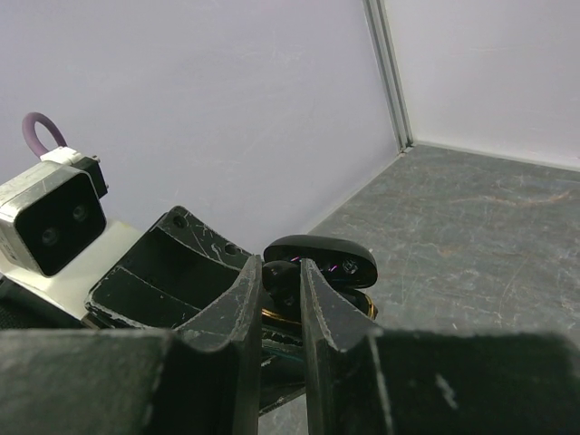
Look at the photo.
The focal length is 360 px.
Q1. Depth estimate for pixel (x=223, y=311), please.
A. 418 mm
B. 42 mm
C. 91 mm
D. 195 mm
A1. C

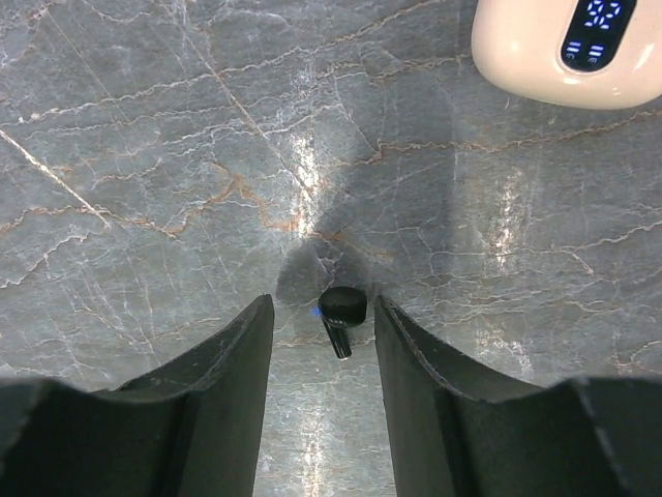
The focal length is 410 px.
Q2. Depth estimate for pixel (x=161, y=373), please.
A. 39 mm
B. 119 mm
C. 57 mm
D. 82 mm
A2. D

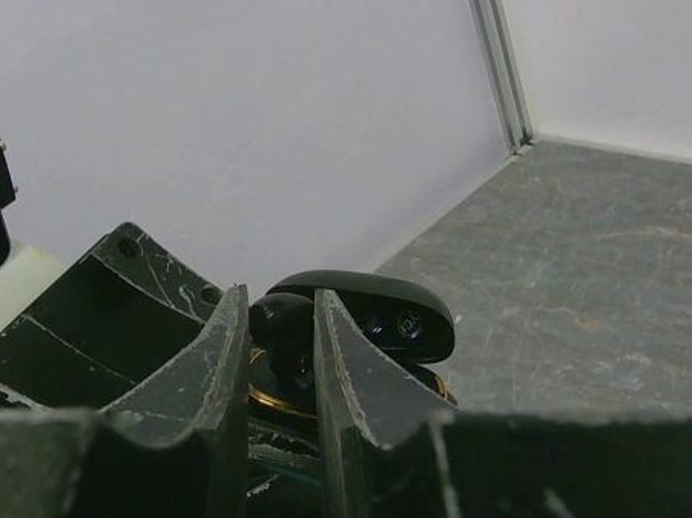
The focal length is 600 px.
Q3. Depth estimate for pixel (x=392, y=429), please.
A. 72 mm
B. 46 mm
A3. A

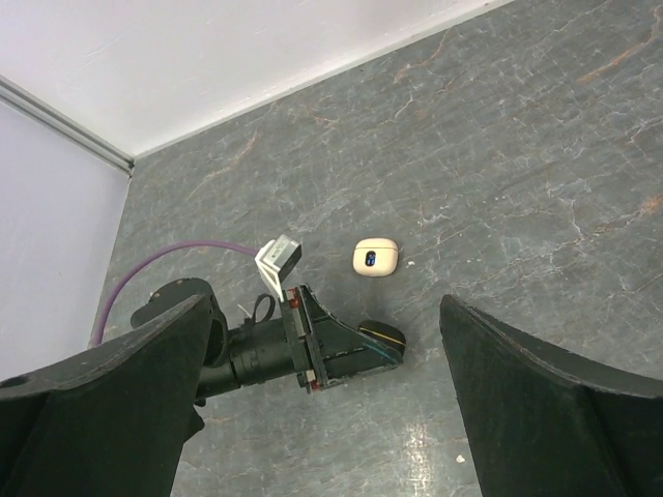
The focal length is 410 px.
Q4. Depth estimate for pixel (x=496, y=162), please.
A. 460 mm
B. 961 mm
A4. A

